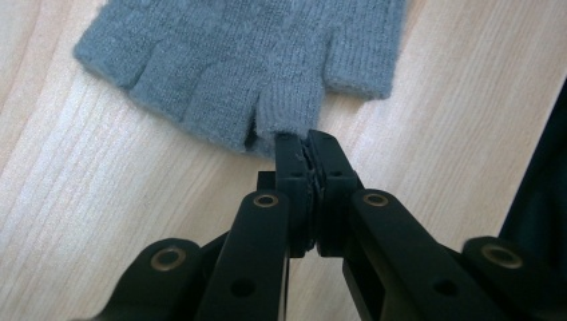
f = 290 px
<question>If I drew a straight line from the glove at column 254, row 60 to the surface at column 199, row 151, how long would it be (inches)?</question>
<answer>1.7 in</answer>
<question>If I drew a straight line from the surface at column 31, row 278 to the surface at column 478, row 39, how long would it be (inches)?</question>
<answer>8.8 in</answer>
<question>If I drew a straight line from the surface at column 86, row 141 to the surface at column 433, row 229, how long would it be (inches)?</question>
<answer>6.2 in</answer>
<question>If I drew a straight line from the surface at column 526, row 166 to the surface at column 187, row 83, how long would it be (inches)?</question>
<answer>6.4 in</answer>
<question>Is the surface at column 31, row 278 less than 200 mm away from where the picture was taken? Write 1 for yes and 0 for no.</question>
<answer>1</answer>
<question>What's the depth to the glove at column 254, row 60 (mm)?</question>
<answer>119 mm</answer>
